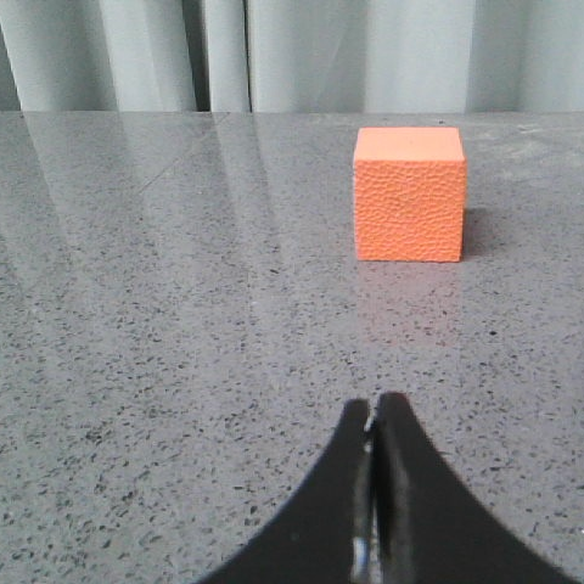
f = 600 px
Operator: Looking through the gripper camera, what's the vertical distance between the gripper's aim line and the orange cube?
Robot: Up: 1mm.
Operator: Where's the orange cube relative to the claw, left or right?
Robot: Right.
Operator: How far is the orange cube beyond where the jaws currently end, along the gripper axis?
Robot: 216mm.
